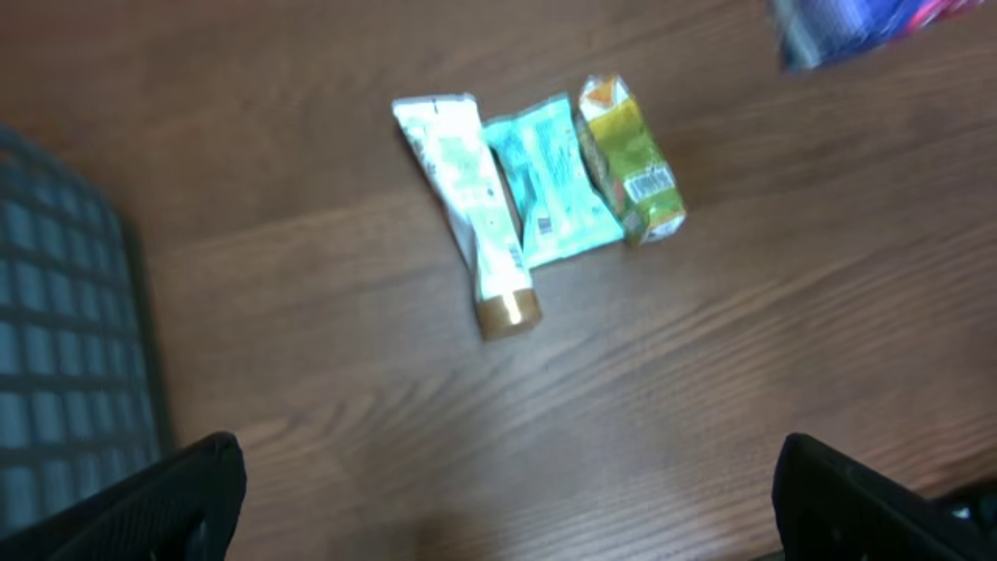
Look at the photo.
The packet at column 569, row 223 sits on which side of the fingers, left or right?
right
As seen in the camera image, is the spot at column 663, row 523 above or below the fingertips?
below
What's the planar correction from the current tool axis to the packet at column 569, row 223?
right 56 millimetres, down 69 millimetres
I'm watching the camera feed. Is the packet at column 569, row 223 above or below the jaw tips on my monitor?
above
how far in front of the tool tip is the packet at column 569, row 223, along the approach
325 millimetres
